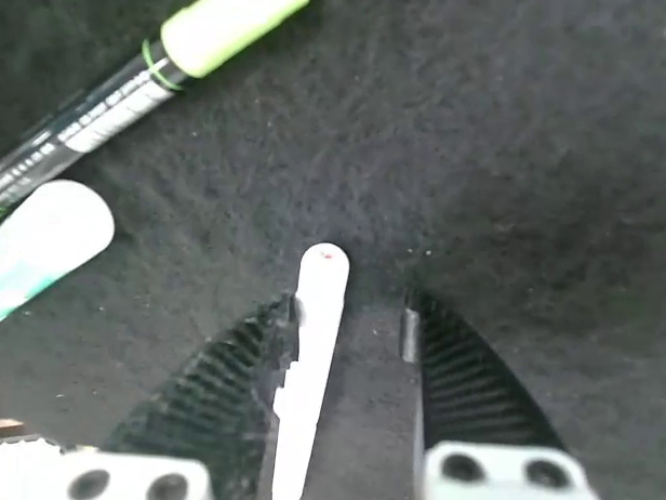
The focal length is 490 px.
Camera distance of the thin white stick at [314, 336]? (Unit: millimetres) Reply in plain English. The range from the camera to the thin white stick at [314, 336] is 130 mm.
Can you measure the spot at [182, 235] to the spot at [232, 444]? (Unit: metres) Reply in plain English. As the crow flies, the spot at [182, 235] to the spot at [232, 444] is 0.06 m.
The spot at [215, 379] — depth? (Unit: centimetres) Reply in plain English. The spot at [215, 379] lies at roughly 10 cm from the camera.
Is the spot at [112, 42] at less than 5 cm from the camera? No.
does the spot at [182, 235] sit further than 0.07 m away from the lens Yes.
